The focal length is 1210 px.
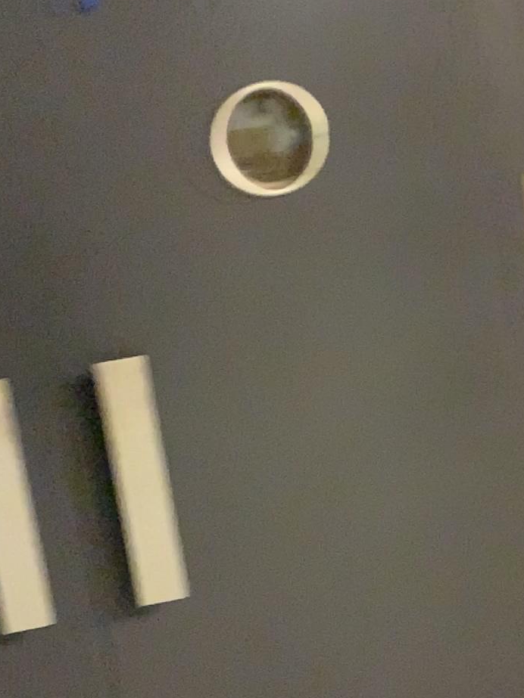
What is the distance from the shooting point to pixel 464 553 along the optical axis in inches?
88.8

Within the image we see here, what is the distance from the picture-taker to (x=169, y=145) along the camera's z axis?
2080 mm

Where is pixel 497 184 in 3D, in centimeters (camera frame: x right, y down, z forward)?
(42, -29, 216)

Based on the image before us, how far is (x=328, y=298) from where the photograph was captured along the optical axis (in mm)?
2155

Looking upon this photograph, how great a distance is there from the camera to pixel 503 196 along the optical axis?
216 cm

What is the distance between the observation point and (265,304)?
2.14 m

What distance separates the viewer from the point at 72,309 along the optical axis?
210 centimetres

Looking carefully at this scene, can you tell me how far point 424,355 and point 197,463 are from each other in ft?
1.50

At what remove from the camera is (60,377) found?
6.95 ft

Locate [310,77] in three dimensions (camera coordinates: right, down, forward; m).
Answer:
(0.08, -0.47, 2.09)

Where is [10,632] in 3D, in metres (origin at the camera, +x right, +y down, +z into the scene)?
(-0.45, 0.51, 2.17)

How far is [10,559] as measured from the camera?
6.99 feet

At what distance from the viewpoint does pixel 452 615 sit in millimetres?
2271
